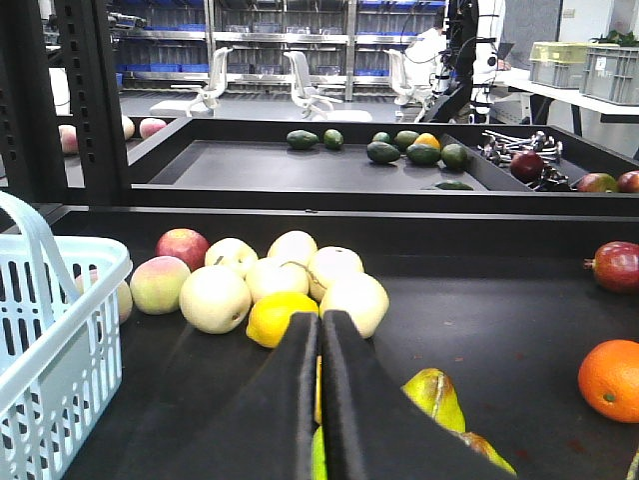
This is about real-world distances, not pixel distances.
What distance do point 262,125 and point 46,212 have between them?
848mm

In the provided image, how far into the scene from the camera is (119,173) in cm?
86.0

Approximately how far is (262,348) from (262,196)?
377mm

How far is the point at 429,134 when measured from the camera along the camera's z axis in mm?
1546

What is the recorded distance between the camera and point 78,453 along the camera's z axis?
0.44m

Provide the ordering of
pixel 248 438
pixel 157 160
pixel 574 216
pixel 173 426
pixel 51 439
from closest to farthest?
pixel 248 438, pixel 51 439, pixel 173 426, pixel 574 216, pixel 157 160

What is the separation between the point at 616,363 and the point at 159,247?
573 millimetres

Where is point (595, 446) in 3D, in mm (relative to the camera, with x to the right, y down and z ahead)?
(255, 203, 456)

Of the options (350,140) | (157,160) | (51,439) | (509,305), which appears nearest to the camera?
(51,439)

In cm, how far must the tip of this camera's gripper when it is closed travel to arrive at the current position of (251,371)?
45.3

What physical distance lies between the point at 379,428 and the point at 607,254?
753 millimetres

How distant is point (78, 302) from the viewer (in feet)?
1.27

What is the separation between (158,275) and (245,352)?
0.512 ft

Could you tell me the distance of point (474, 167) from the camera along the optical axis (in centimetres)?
125.9

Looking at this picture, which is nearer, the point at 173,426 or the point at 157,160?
the point at 173,426

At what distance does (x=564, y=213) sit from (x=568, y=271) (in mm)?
163

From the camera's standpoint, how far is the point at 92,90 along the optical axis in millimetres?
772

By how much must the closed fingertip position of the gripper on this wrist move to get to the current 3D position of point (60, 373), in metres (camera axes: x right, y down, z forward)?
(-0.196, 0.083, 0.260)

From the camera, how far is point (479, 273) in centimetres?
77.8

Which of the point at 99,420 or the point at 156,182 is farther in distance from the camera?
the point at 156,182

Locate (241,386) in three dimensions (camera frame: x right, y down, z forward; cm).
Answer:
(-8.1, 17.1, 52.5)

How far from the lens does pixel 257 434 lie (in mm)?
68

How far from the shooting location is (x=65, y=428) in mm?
420

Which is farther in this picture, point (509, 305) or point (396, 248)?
point (396, 248)

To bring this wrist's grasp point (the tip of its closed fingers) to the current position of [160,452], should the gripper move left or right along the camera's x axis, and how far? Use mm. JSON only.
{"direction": "left", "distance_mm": 140}

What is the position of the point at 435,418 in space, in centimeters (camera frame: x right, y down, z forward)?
(9.4, 15.4, 39.7)

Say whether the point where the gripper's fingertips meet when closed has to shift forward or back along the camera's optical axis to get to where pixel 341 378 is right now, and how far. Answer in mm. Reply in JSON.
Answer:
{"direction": "back", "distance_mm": 35}
